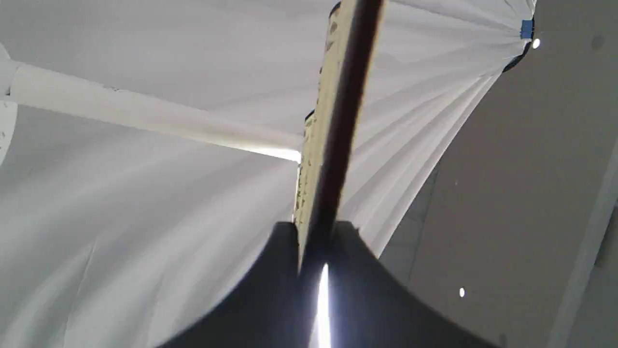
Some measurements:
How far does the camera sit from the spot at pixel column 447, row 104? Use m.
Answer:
About 1.371 metres from the camera.
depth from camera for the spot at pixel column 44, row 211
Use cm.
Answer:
The spot at pixel column 44, row 211 sits about 120.5 centimetres away.
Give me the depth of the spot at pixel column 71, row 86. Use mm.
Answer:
I'd estimate 365 millimetres.
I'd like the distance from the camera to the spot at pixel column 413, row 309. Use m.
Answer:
Its depth is about 0.073 metres.
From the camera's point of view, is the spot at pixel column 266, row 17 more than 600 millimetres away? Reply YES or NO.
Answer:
YES
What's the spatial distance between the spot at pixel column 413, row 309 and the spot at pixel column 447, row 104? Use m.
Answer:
I'd say 1.378 metres.
